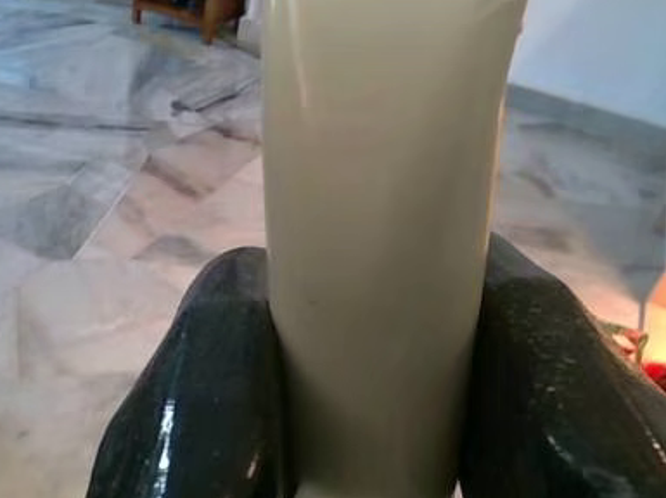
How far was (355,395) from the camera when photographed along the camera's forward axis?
0.223ft

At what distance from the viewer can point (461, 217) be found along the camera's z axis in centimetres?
6.5

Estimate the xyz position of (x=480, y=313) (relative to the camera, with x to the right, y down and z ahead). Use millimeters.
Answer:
(15, 7, 74)

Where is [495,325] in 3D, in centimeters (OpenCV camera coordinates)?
(1.6, 0.8, 7.1)

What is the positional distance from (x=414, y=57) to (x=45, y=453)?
105.5 centimetres

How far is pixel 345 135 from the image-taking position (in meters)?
0.06

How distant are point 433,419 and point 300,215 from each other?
0.03m

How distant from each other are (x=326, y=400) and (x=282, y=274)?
0.01 meters

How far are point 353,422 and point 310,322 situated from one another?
11 mm

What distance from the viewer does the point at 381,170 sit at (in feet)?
0.20

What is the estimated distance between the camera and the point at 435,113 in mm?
61

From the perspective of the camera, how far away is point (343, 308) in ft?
0.21

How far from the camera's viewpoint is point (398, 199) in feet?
0.20

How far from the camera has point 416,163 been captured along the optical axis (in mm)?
62

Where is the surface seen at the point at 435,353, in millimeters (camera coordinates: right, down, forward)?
(10, 10, 68)

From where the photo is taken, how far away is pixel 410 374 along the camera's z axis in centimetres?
6.8
